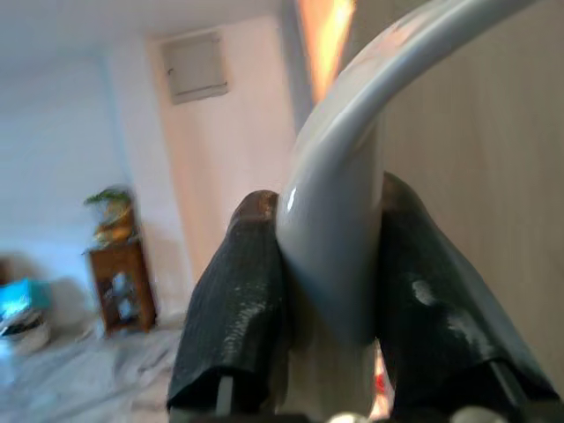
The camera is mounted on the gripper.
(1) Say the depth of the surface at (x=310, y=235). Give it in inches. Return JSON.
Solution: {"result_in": 2.4}
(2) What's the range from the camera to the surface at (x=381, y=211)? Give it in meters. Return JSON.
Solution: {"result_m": 0.066}
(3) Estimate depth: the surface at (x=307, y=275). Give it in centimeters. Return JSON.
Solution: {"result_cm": 6.5}
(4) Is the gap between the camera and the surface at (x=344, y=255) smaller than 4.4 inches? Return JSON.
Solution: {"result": true}
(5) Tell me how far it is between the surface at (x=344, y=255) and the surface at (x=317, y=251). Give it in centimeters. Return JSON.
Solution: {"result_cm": 0.5}
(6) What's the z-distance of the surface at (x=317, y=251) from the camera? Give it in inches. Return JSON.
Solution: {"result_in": 2.5}
